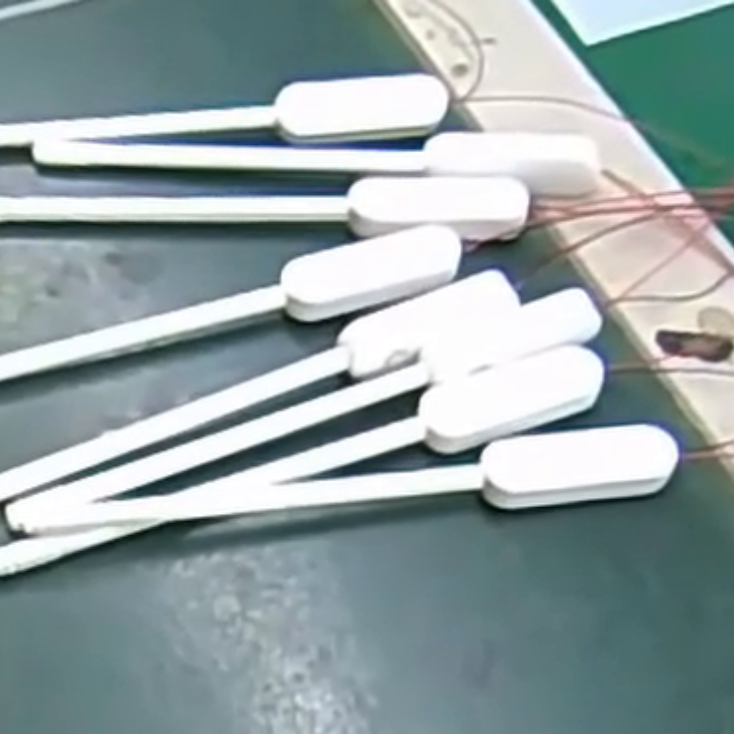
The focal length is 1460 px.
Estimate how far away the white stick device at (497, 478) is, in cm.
32.7
